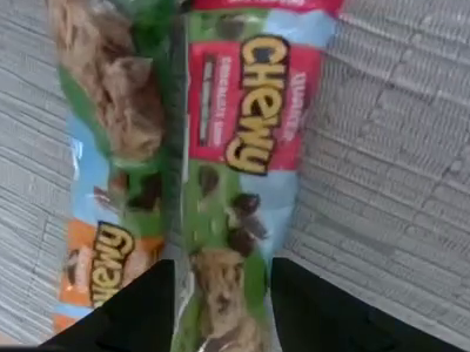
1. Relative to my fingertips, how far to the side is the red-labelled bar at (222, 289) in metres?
left 0.001 metres
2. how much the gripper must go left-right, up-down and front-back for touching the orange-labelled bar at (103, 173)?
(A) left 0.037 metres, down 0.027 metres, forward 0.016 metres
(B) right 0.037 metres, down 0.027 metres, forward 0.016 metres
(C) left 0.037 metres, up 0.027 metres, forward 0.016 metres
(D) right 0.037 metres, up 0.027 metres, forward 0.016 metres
(C) left 0.037 metres, up 0.027 metres, forward 0.016 metres
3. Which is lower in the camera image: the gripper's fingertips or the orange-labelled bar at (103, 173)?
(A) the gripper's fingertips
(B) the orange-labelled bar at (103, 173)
(A) the gripper's fingertips
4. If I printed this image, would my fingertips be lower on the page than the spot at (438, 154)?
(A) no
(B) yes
(B) yes
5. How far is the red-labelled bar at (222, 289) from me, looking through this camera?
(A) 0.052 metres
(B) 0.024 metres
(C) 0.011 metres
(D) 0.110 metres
(D) 0.110 metres
